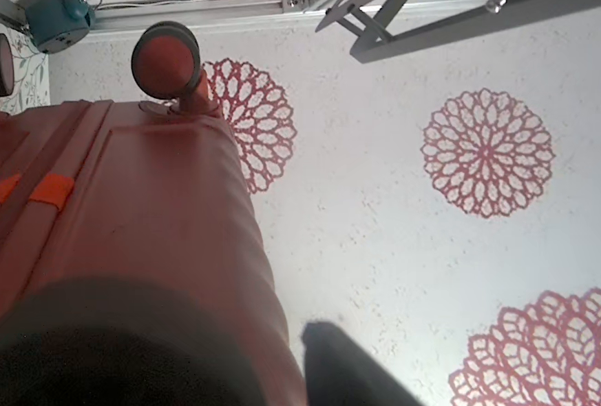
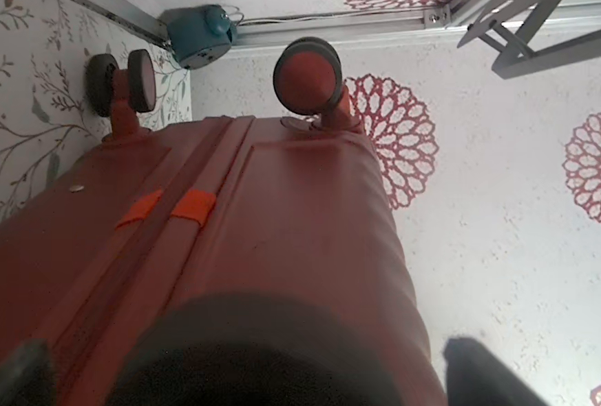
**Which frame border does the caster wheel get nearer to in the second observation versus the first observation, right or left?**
right

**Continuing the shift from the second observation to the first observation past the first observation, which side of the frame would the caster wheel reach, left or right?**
left

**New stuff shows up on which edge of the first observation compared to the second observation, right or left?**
right

